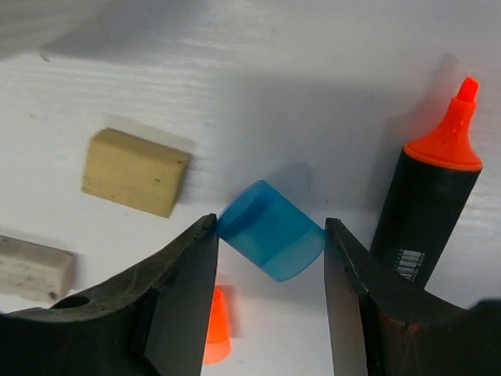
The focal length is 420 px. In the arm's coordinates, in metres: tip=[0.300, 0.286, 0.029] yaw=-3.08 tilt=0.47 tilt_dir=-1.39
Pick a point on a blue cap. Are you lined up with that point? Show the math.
Blue cap: pixel (261, 225)
Spot straight below the gripper: (270, 228)
Error right in the image ~ -0.003 m
Error up in the image ~ 0.004 m
Image right, in the arm's axes = (cos(yaw), sin(yaw)) = (cos(-3.08), sin(-3.08)) = (-0.998, -0.062)
Image up, in the arm's axes = (-sin(yaw), cos(yaw)) = (0.062, -0.998)
Move = error right * image right + error up * image up = -0.003 * (-0.998, -0.062) + 0.004 * (0.062, -0.998) = (0.003, -0.004) m
Target = tip + move = (0.300, 0.286) + (0.003, -0.004) = (0.303, 0.282) m
Length of the move = sqrt(0.003**2 + (-0.004)**2) = 0.005 m
Lined up (within 0.02 m)? 0.005 < 0.02, so yes
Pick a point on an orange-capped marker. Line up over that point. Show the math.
Orange-capped marker: pixel (219, 347)
Spot straight below the gripper: (270, 228)
Error right in the image ~ -0.024 m
Error up in the image ~ -0.063 m
Image right, in the arm's axes = (cos(yaw), sin(yaw)) = (cos(-3.08), sin(-3.08)) = (-0.998, -0.062)
Image up, in the arm's axes = (-sin(yaw), cos(yaw)) = (0.062, -0.998)
Move = error right * image right + error up * image up = -0.024 * (-0.998, -0.062) + (-0.063) * (0.062, -0.998) = (0.020, 0.064) m
Target = tip + move = (0.300, 0.286) + (0.020, 0.064) = (0.320, 0.350) m
Length of the move = sqrt(0.020**2 + 0.064**2) = 0.067 m
Already lined up (within 0.02 m)? 0.067 >= 0.02, so no
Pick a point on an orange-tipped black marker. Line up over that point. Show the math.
Orange-tipped black marker: pixel (439, 167)
Spot straight below the gripper: (270, 228)
Error right in the image ~ 0.056 m
Error up in the image ~ 0.025 m
Image right, in the arm's axes = (cos(yaw), sin(yaw)) = (cos(-3.08), sin(-3.08)) = (-0.998, -0.062)
Image up, in the arm's axes = (-sin(yaw), cos(yaw)) = (0.062, -0.998)
Move = error right * image right + error up * image up = 0.056 * (-0.998, -0.062) + 0.025 * (0.062, -0.998) = (-0.054, -0.028) m
Target = tip + move = (0.300, 0.286) + (-0.054, -0.028) = (0.246, 0.258) m
Length of the move = sqrt((-0.054)**2 + (-0.028)**2) = 0.061 m
Already lined up (within 0.02 m)? 0.061 >= 0.02, so no
